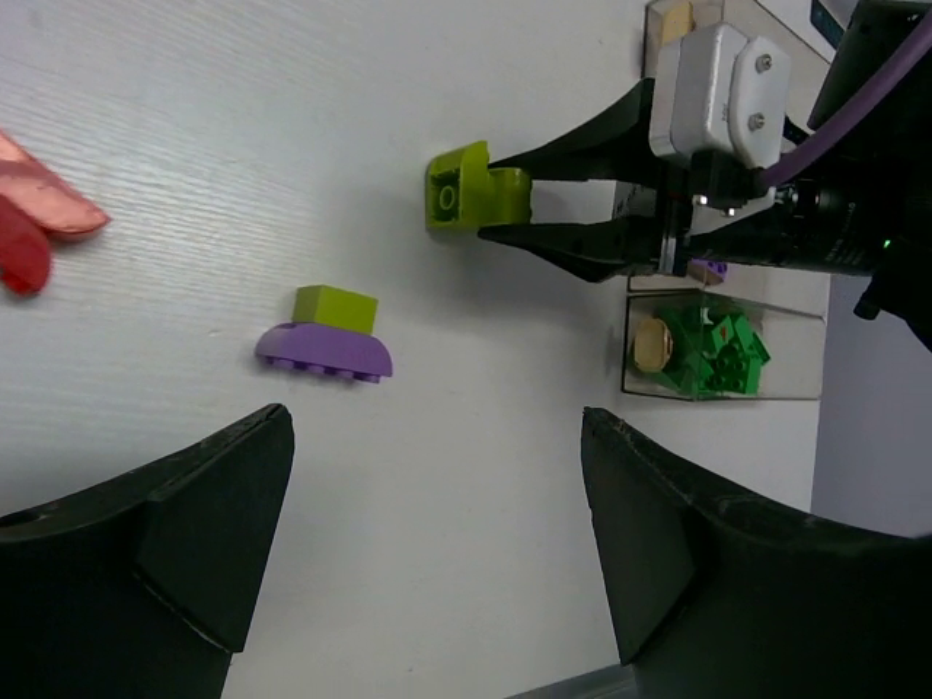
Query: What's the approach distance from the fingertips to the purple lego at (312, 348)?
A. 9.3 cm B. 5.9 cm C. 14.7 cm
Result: A
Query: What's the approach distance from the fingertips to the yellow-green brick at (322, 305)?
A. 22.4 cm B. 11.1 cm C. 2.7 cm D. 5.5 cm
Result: B
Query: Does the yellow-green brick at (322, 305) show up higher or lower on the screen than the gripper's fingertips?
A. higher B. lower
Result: A
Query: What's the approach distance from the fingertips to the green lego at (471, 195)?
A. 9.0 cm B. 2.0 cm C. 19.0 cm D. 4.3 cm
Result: C
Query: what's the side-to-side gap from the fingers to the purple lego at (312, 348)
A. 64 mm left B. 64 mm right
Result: A
